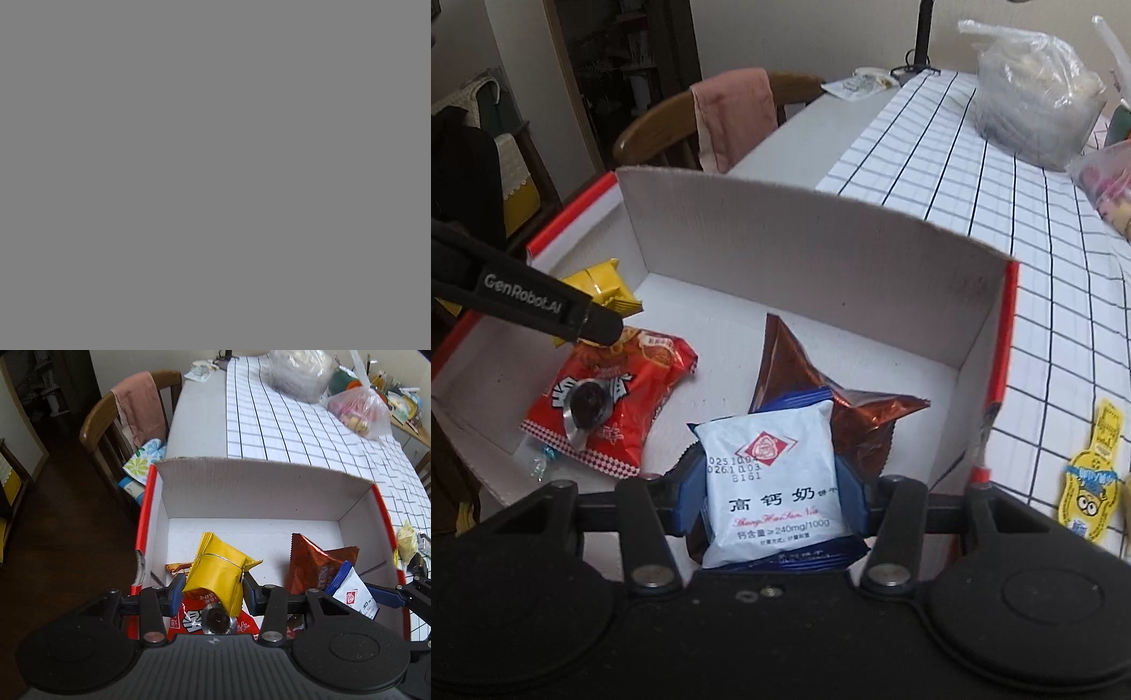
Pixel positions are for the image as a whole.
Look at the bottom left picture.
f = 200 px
<question>Which one is more in the foreground, the pink towel at (140, 406) or the yellow packet at (218, 568)?</question>
<answer>the yellow packet</answer>
<question>What's the length of the vector from the open cardboard box at (242, 485) to the yellow packet at (218, 568)? Roughly is fine.</question>
<answer>12 centimeters</answer>
<question>What's the distance to the open cardboard box at (242, 485) from the camera position? Roughly is fine.</question>
<answer>22 centimeters</answer>
<question>Between the pink towel at (140, 406) and the table at (205, 417), what's the distance? Roughly is fine.</question>
<answer>27 centimeters</answer>
